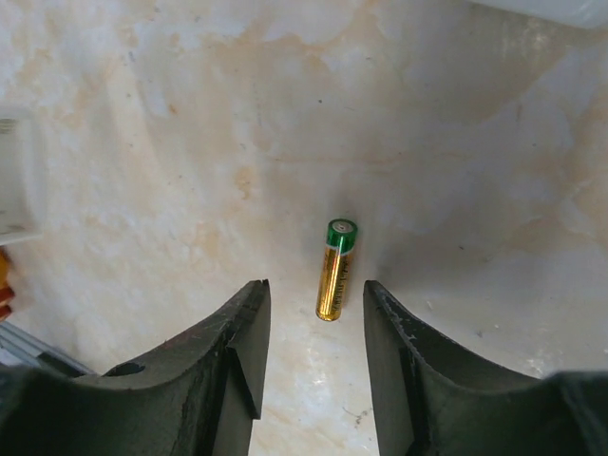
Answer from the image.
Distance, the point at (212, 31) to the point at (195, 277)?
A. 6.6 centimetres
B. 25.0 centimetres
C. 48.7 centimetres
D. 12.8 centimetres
D
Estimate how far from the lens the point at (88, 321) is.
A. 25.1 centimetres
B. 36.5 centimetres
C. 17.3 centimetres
B
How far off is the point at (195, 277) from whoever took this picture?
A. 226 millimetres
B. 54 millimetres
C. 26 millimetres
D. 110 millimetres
A
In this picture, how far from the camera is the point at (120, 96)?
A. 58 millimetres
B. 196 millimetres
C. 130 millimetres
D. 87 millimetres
B
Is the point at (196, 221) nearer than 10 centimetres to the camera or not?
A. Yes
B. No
B
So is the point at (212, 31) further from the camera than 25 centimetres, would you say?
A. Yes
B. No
B
